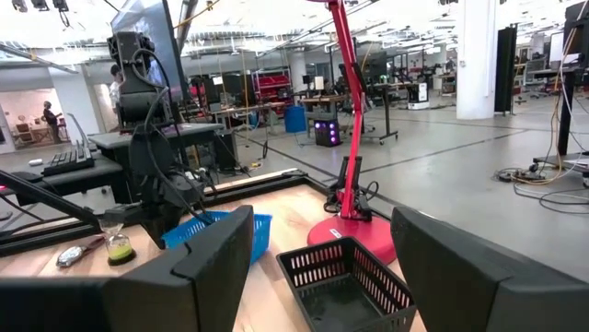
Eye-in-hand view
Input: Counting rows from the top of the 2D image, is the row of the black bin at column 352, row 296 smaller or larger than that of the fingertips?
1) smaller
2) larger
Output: 2
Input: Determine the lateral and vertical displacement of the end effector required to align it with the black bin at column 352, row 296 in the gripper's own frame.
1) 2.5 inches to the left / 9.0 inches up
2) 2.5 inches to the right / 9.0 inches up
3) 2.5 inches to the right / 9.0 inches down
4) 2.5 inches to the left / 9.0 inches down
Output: 3
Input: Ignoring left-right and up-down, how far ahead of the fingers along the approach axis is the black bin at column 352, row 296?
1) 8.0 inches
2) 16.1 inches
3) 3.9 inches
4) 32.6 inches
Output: 1
